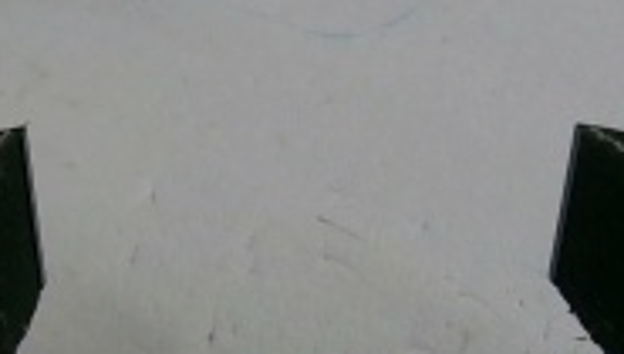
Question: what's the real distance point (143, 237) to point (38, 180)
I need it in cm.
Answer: Around 3.3 cm

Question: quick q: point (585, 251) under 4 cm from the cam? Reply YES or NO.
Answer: NO

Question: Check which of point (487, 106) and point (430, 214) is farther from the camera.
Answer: Point (487, 106)

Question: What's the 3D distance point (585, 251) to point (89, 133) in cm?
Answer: Around 13.2 cm

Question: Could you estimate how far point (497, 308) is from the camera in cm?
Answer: Around 17.4 cm

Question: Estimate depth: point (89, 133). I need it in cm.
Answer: Around 19.2 cm

